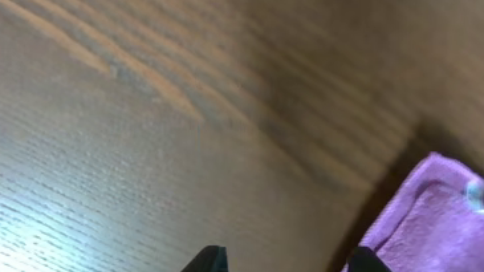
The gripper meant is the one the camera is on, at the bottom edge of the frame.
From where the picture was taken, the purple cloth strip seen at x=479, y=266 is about 28 cm away.
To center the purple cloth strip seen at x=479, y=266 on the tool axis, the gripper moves 13 cm to the right and 14 cm down.
